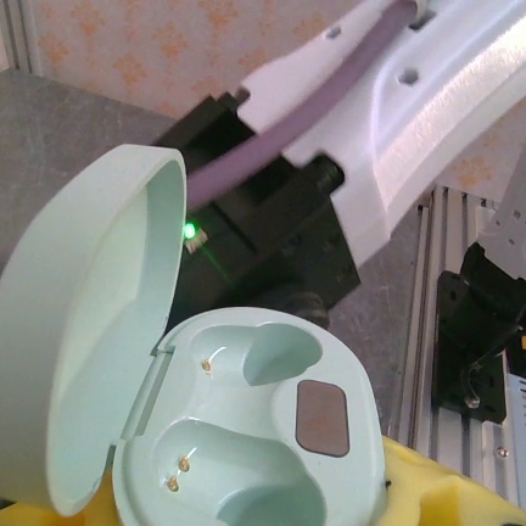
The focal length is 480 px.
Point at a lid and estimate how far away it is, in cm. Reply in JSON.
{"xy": [67, 256], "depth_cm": 5.4}
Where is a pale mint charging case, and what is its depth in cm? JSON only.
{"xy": [231, 425], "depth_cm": 7.4}
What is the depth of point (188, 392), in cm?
7.8
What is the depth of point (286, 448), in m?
0.071
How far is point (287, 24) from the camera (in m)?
0.664
